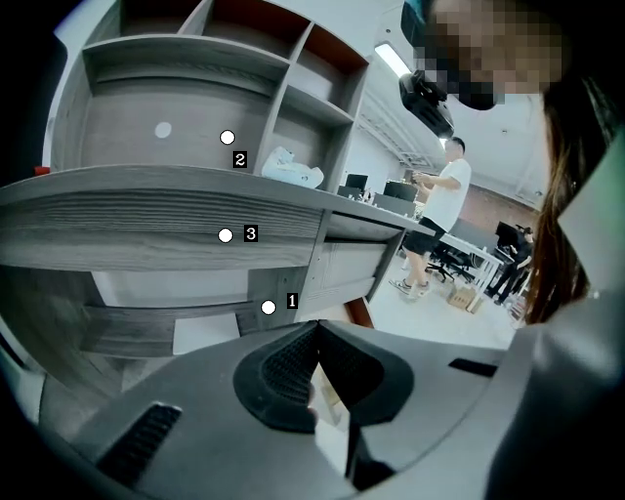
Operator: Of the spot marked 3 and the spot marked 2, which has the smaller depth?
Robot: spot marked 3
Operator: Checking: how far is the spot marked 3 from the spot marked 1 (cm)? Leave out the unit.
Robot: 25.6
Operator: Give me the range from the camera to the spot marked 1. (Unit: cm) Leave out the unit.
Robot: 31.8
